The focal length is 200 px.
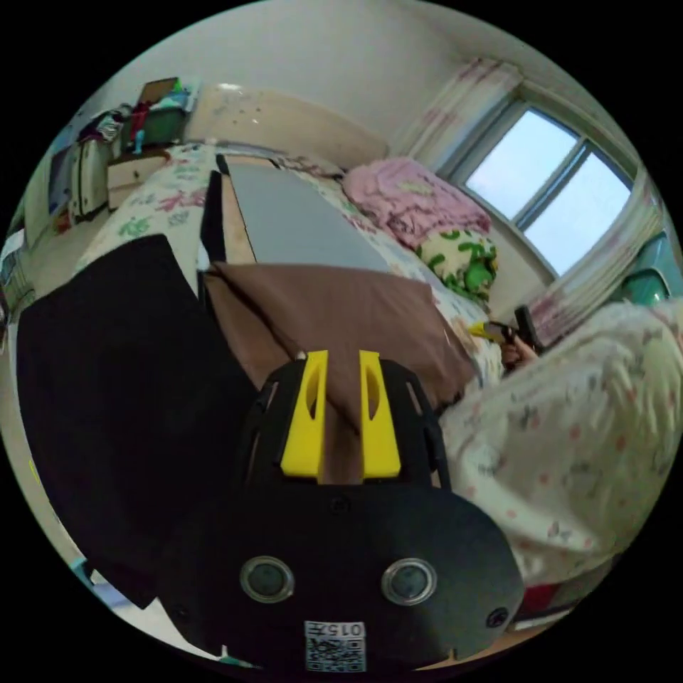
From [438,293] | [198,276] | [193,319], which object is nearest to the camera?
[193,319]

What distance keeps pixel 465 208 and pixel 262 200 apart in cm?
154.8

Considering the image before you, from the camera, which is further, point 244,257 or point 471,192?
point 471,192

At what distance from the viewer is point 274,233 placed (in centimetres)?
61.0

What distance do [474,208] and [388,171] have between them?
83.8 cm

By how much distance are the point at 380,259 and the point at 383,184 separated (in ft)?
3.416

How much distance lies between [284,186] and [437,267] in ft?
3.819

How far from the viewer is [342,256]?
2.339 ft

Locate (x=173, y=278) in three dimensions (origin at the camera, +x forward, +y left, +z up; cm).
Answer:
(26.4, 30.1, 12.3)

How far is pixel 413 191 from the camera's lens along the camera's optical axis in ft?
4.220

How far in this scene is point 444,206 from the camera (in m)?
1.227

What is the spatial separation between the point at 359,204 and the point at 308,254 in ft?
3.754

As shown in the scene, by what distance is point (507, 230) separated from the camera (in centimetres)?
148.6

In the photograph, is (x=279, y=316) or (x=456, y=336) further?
(x=456, y=336)

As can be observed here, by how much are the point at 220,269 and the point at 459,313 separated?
1.186 m

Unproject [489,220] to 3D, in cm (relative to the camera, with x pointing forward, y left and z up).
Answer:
(127.7, -130.6, 113.3)

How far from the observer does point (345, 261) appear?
27.46 inches

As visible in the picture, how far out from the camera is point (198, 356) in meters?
0.239

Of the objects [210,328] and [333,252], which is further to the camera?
[333,252]

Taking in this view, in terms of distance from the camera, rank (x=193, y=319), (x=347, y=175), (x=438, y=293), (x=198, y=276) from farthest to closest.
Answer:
(x=347, y=175), (x=438, y=293), (x=198, y=276), (x=193, y=319)

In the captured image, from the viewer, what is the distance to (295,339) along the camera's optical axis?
1.329ft

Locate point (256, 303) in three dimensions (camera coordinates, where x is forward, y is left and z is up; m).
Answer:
(0.406, 0.189, 0.097)

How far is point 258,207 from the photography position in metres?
0.693
